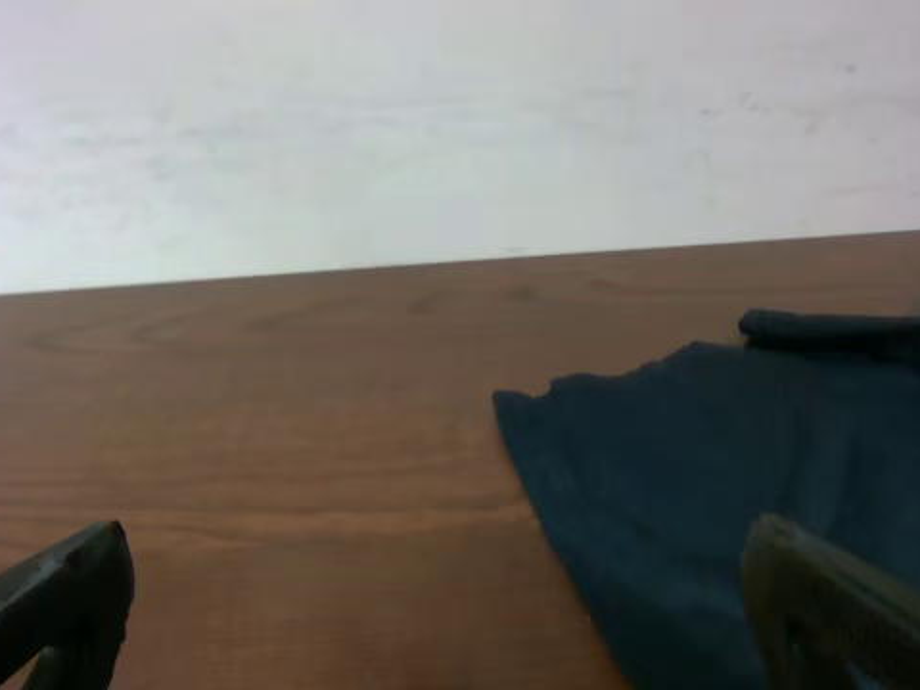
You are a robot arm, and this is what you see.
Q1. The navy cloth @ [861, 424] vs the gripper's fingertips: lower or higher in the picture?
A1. Higher.

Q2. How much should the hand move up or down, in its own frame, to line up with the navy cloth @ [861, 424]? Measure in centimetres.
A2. Down by 10.4 centimetres.

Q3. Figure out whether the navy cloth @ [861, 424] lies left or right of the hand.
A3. Right.

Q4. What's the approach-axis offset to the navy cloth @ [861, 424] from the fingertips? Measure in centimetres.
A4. ~20.9 centimetres.

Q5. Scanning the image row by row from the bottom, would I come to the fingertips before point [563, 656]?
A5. No.

